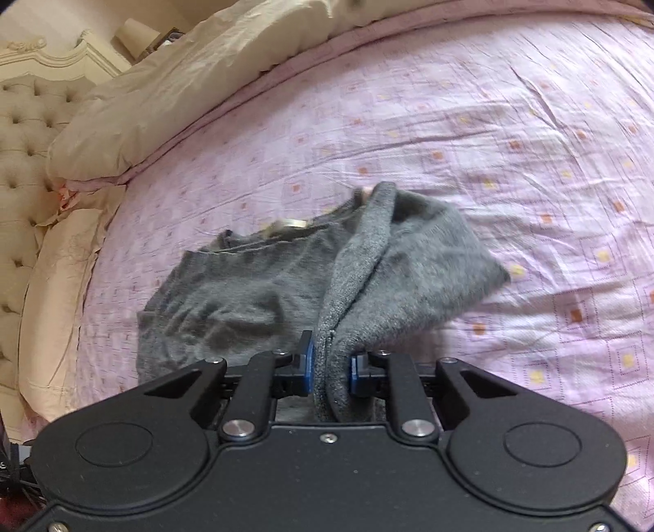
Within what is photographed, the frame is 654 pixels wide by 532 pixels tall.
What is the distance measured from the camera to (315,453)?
0.168 ft

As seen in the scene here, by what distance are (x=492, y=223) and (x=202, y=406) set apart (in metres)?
0.239

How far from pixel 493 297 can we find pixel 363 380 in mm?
155

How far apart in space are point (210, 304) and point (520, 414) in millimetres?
306

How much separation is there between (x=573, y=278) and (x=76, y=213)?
99.4cm

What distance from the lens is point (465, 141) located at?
0.862 ft

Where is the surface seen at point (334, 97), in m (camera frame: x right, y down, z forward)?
(0.005, -0.241, 0.383)

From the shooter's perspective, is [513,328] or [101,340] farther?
[101,340]

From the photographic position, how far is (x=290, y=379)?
0.309 feet

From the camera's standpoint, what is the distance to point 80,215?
0.609m

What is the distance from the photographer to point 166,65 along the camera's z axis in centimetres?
71.1

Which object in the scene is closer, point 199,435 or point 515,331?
point 199,435

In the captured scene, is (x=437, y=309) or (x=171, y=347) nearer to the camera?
(x=437, y=309)

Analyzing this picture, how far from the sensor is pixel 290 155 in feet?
1.203

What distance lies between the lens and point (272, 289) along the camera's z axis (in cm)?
28.4

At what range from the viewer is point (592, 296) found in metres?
0.164

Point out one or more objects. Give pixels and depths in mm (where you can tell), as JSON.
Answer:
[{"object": "pink sheet", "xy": [531, 143], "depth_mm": 227}, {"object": "sweater", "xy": [368, 266]}, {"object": "tufted cream headboard", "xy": [25, 135]}]

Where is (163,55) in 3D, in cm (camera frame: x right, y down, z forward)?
(-59.4, -75.6, 76.2)
